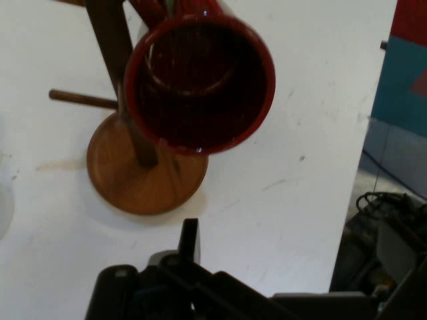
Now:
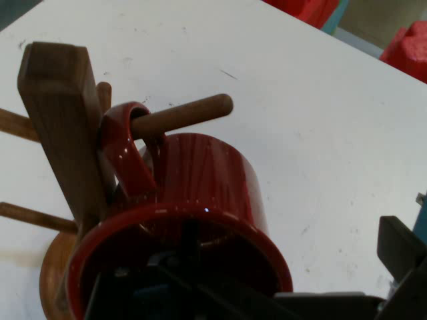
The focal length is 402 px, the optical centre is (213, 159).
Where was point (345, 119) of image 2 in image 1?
out of view
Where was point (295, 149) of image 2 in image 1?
[270, 30]
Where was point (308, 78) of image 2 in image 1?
out of view
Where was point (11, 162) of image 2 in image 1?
[33, 94]
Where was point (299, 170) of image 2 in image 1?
[276, 47]
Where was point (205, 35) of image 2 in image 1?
out of view
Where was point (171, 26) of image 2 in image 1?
out of view
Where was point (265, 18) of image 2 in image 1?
out of view
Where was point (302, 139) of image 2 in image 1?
[274, 20]
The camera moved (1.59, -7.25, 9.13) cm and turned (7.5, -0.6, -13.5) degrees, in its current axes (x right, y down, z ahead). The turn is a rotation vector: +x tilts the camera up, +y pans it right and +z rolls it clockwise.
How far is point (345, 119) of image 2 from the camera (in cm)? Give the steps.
In image 1: out of view, so can't triangulate
Depth: about 55.2 cm
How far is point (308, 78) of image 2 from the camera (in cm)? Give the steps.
In image 1: out of view, so can't triangulate
Depth: about 58.2 cm
